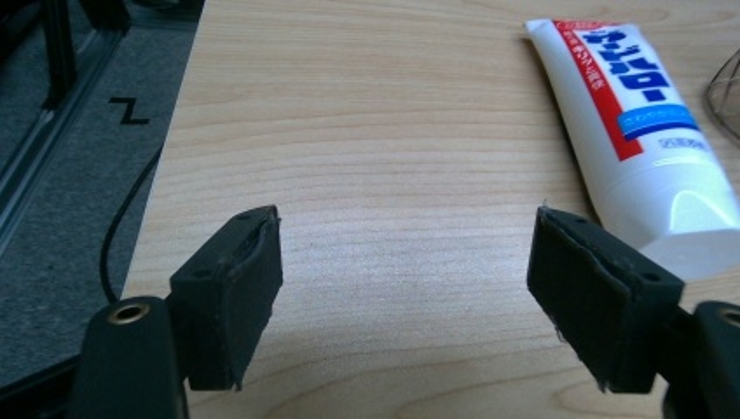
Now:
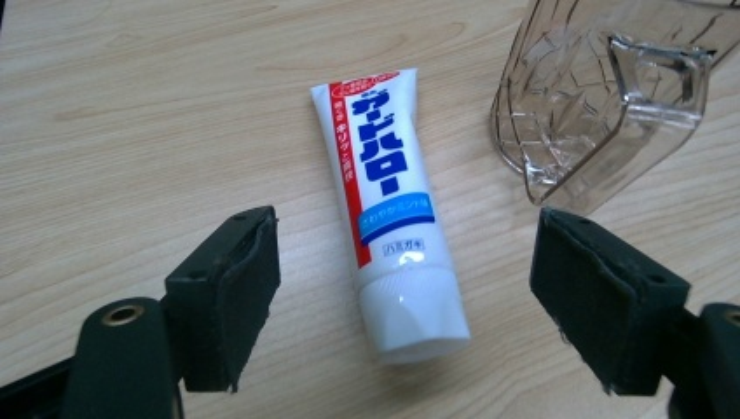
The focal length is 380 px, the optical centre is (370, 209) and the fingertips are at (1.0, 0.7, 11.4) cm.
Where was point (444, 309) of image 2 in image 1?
[733, 207]
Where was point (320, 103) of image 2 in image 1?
[541, 33]
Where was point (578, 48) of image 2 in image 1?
out of view
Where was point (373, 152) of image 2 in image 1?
[623, 69]
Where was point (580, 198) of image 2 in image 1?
out of view
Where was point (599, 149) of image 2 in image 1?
out of view
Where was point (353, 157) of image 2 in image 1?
[601, 70]
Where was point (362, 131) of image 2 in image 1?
[603, 54]
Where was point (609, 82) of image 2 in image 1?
out of view
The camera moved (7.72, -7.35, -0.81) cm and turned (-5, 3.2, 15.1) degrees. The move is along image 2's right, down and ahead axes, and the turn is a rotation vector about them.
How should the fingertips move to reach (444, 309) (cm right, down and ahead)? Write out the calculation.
Match in image 1: (733, 207)
Lens distortion: small
Corrected for the turn = (733, 207) rotated by (5, -3.2, -15.1) degrees = (683, 86)
Disparity in x = 683 - 444 = 239 px
Pixels from centre = 683 - 370 = 313 px
Depth = (focal length · move right - pixels from centre · move ahead) / disparity = (380 · 7.72 - 313 · (-0.81)) / 239 = (2933.6 - (-253.53)) / 239 = 3187.13 / 239 = 13.3 cm
Right of the camera = (x - centre x) · depth / focal length = (444 - 370) · 13.3 / 380 = 2.6 cm
Down from the camera = (y - centre y) · depth / focal length = (309 - 209) · 13.3 / 380 = 3.5 cm
From the fingertips = (right, down, depth) - fingertips = (2.6, 3.5, 13.3) - (1.0, 0.7, 11.4) = (1.6, 2.8, 1.9) cm
If I closed now, would that point be between the fingertips? no
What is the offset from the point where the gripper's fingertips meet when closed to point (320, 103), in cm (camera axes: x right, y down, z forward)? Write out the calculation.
Match in image 1: (541, 33)
Lens distortion: small
Corrected for the turn = (541, 33) rotated by (5, -3.2, -15.1) degrees = (467, -42)
Disparity in x = 467 - 320 = 147 px
Pixels from centre = 467 - 370 = 97 px
Depth = (focal length · move right - pixels from centre · move ahead) / disparity = (380 · 7.72 - 97 · (-0.81)) / 147 = (2933.6 - (-78.57)) / 147 = 3012.17 / 147 = 20.5 cm
Right of the camera = (x - centre x) · depth / focal length = (320 - 370) · 20.5 / 380 = -2.7 cm
Down from the camera = (y - centre y) · depth / focal length = (103 - 209) · 20.5 / 380 = -5.7 cm
From the fingertips = (right, down, depth) - fingertips = (-2.7, -5.7, 20.5) - (1.0, 0.7, 11.4) = (-3.7, -6.4, 9.1) cm
If I closed now, would that point be between the fingertips? no
